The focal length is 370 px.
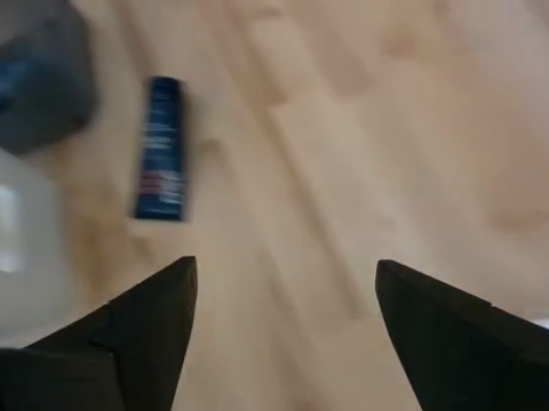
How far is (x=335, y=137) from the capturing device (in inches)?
10.05

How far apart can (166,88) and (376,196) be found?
16.4 cm

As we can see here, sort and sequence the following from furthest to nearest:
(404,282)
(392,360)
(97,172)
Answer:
(97,172)
(392,360)
(404,282)

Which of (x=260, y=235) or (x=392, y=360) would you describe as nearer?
(x=392, y=360)

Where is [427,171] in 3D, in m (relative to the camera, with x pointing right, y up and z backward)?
(0.096, 0.021, -0.238)

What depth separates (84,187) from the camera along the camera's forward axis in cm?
28.7

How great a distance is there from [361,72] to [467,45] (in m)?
0.069

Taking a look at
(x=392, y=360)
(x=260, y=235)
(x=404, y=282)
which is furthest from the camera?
(x=260, y=235)

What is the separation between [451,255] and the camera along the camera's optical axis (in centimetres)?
22.5

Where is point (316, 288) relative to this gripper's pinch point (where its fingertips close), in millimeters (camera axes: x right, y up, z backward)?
(22, -32, -126)

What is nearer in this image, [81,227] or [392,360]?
[392,360]

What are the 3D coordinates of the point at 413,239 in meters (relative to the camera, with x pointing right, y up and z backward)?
(0.085, -0.021, -0.231)

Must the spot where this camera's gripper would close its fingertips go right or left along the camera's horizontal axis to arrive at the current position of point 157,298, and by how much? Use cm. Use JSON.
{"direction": "left", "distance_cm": 2.9}

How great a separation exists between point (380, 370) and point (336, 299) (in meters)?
0.047

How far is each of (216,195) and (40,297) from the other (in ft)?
0.454

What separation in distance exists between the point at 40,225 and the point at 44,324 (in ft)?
0.234

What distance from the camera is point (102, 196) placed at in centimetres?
28.2

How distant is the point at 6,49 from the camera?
33.3 cm

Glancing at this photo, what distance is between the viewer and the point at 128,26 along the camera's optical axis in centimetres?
31.4

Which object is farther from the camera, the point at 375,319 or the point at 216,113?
the point at 216,113

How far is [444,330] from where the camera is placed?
0.076 m

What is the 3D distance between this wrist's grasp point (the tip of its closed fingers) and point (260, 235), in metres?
0.141

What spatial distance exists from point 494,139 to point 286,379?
196 mm

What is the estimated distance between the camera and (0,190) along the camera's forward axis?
0.740 ft

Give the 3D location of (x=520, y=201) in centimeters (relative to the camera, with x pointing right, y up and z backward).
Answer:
(14.5, 0.2, -22.4)

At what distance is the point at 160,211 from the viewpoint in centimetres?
26.2

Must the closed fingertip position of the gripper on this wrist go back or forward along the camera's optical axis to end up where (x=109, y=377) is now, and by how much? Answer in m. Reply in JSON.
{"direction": "back", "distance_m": 0.055}
